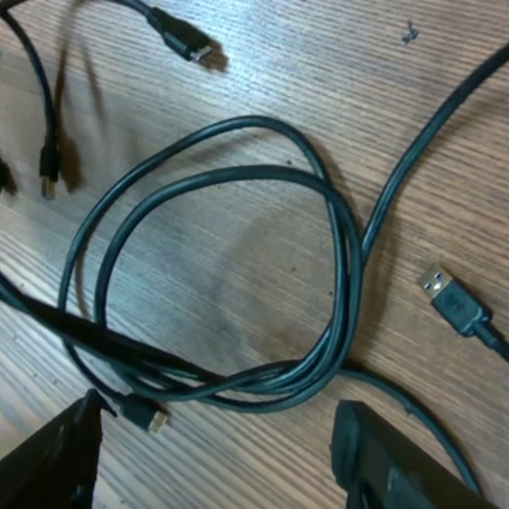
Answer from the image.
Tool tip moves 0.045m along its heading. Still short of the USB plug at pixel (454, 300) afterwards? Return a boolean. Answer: true
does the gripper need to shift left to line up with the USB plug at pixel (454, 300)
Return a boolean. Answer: false
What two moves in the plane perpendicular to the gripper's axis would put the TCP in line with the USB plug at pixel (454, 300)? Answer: right 0.092m, down 0.022m
